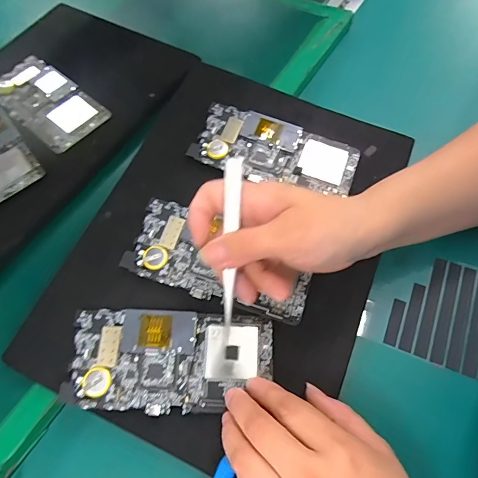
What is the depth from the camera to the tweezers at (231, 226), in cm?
24.5
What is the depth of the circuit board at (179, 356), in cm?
28.3
